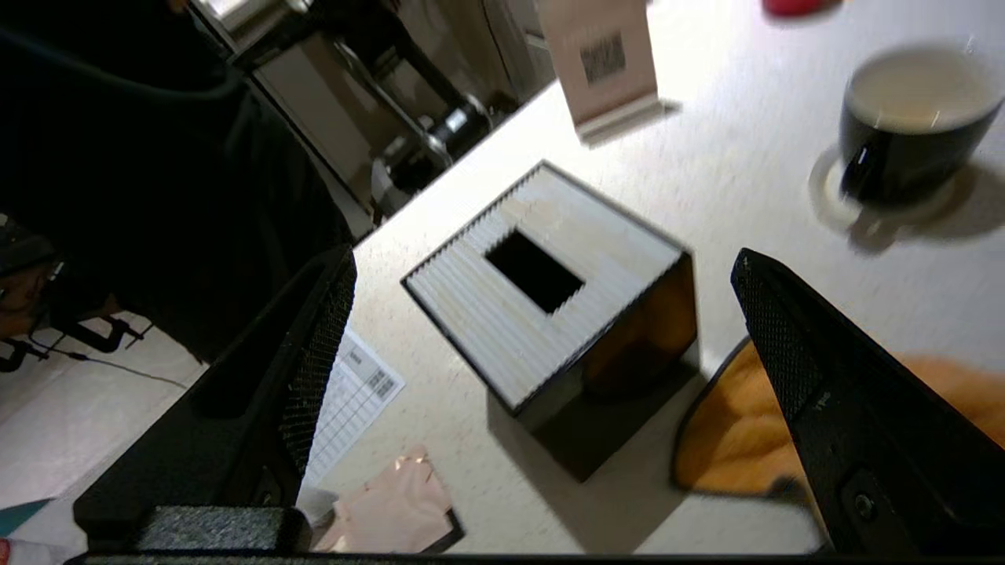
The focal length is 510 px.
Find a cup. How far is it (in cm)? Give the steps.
Position in the image: (911, 126)
Edge pixels: (919, 46), (924, 198)
Apparent span = sqrt((924 - 919)**2 + (198 - 46)**2) = 152 px
Real span ~ 11.1 cm
Depth = focal length * real span / apparent span = 510 * 11.1 / 152 = 37.2 cm
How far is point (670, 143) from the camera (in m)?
0.53
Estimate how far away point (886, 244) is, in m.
0.40
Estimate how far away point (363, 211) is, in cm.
199.0
